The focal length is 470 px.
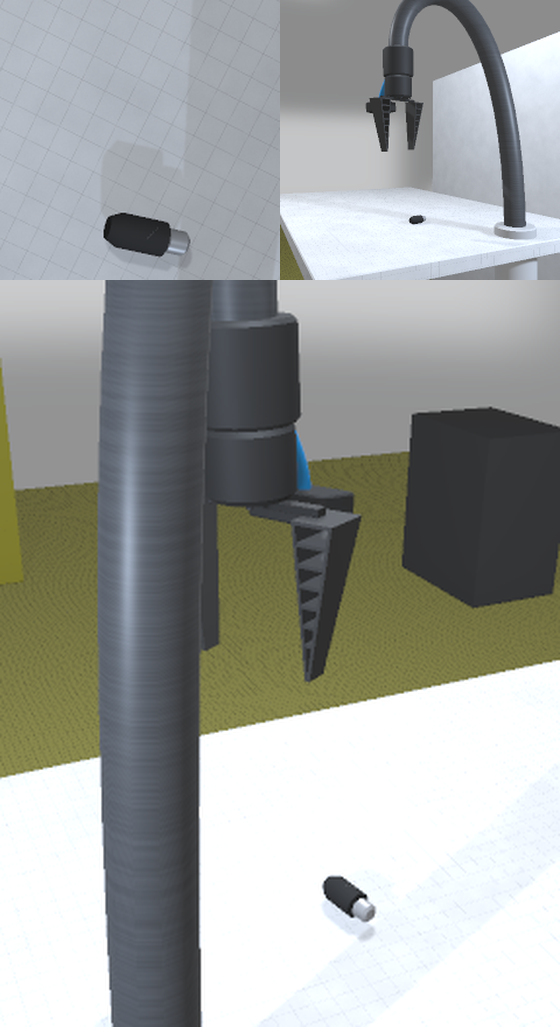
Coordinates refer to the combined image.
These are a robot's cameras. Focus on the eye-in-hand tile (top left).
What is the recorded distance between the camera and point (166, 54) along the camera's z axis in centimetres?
29.5

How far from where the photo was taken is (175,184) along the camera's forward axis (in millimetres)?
294

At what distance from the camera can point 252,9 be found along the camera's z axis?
31.1 centimetres

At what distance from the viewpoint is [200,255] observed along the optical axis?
0.298 meters
